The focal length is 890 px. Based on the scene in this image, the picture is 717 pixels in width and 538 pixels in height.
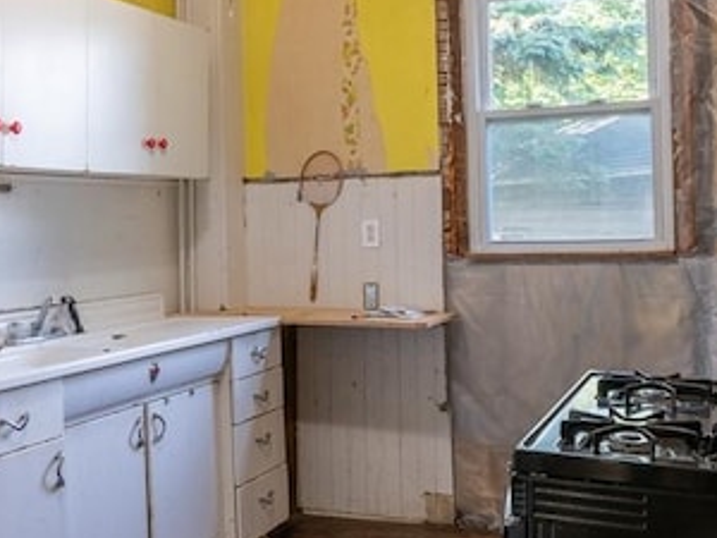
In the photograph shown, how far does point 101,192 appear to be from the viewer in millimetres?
3519

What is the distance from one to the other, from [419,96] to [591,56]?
71cm

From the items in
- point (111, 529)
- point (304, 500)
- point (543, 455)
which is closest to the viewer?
point (543, 455)

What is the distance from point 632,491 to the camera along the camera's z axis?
54.9 inches

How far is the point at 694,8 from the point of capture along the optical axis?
3.32m

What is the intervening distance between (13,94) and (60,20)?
354 millimetres

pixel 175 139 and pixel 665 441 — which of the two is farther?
pixel 175 139

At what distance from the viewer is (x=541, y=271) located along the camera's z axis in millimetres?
3579

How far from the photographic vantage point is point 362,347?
3920 mm

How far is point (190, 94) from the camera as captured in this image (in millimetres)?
3621

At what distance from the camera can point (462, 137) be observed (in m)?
3.69

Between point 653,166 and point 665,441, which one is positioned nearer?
point 665,441

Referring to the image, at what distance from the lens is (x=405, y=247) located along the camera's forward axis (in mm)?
3804

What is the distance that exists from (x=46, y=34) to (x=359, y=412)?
80.6 inches

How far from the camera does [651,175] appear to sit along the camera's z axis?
3.44m

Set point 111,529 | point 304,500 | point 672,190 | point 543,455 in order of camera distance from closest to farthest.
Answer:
1. point 543,455
2. point 111,529
3. point 672,190
4. point 304,500

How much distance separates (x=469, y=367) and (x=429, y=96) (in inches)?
45.0

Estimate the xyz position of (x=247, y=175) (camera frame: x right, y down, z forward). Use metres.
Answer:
(-0.51, -0.43, 4.07)

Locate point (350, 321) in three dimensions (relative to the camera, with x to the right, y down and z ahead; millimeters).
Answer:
(-35, 205, 3479)

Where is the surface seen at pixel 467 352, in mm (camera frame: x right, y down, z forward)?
(450, 347, 3712)

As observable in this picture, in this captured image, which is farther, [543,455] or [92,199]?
[92,199]

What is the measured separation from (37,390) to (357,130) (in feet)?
6.44

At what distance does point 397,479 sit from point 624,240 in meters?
1.40
